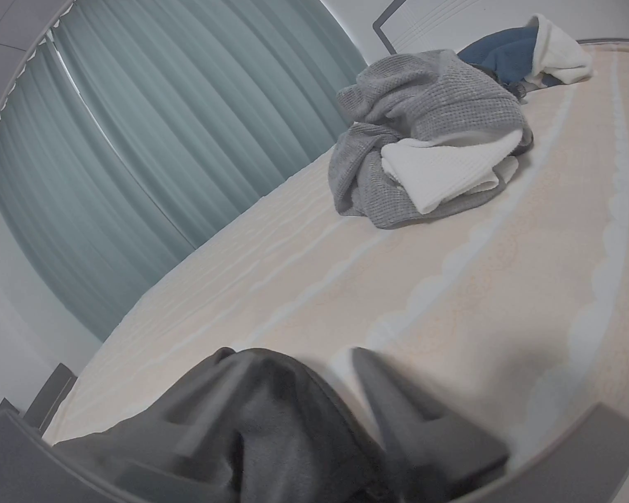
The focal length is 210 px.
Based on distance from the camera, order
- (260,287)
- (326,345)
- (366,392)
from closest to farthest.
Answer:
(366,392) < (326,345) < (260,287)

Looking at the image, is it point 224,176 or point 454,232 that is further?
point 224,176

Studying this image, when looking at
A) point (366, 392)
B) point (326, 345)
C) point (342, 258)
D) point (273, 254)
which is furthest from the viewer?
point (273, 254)

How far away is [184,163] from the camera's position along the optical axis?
3.788 ft

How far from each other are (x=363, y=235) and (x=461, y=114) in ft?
0.42

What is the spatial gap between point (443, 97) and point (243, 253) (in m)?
0.37

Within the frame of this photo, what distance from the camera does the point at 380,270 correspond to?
0.15m

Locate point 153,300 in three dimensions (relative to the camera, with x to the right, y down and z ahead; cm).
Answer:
(-57.7, 18.3, 63.8)

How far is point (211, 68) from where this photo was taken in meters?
0.96

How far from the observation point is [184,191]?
122.2cm

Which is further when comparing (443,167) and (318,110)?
(318,110)

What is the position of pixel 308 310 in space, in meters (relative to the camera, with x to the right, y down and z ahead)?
(-0.004, 0.045, 0.159)

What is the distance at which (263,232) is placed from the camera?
1.404ft

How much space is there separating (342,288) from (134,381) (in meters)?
0.33

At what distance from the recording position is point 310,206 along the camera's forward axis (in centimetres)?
37.8

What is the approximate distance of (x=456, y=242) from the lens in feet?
0.41

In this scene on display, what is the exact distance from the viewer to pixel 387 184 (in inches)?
7.08

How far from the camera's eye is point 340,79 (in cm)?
119.8

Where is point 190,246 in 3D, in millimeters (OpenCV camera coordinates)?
(-874, -33, 1363)

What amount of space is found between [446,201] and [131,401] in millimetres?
400

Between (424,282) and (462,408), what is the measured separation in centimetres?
7.1

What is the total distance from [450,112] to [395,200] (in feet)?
0.26

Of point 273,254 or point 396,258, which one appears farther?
point 273,254
